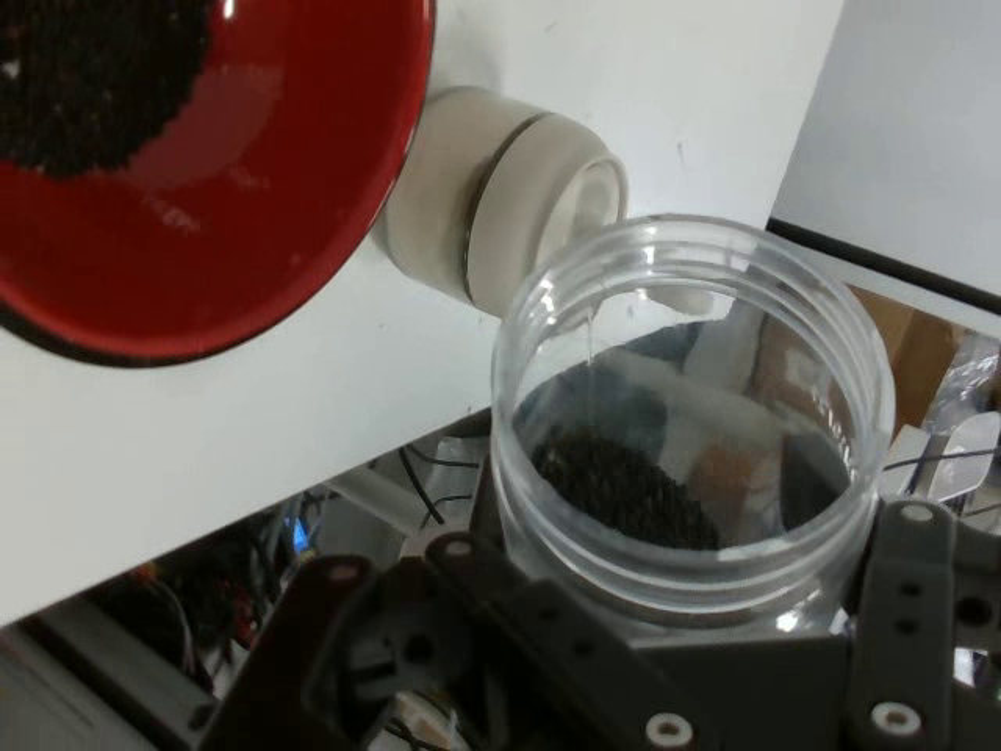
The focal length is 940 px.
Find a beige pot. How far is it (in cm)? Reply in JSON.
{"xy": [502, 197], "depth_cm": 33.8}
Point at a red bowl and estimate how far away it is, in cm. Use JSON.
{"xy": [235, 204], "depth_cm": 27.8}
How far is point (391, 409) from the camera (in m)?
0.45
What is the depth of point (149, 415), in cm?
32.6
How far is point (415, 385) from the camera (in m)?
0.46
